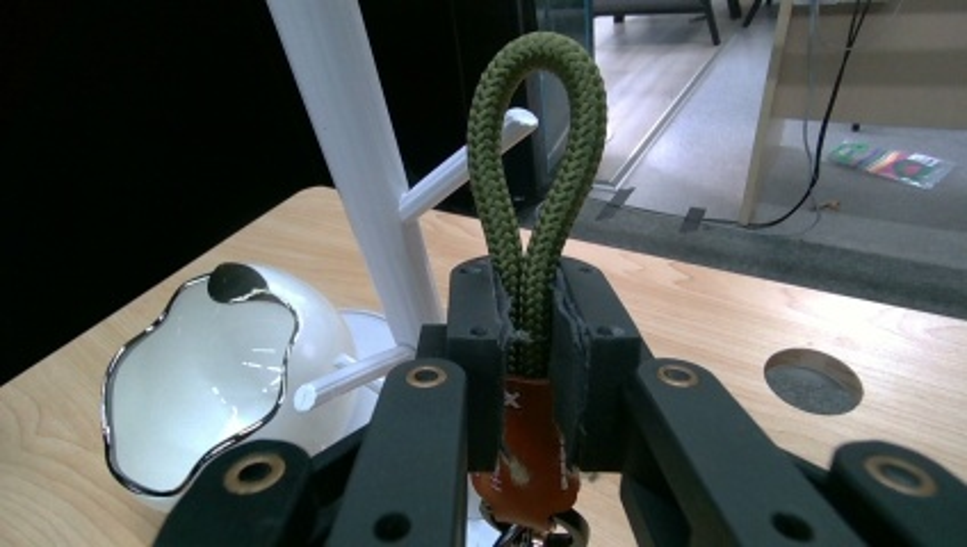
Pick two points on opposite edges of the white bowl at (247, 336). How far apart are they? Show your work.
Real size ≈ 13.4 cm
Edges: (103, 422), (346, 328)
Size in the image = √((346 - 103)² + (422 - 328)²) = 261 px
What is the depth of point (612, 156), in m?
1.944
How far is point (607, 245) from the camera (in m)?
1.535
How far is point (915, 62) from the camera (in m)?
1.039
